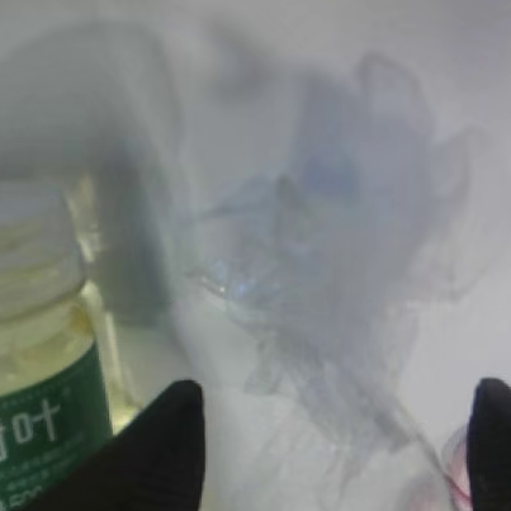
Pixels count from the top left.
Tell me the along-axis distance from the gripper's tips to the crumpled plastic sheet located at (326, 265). Close to 4.5 centimetres.
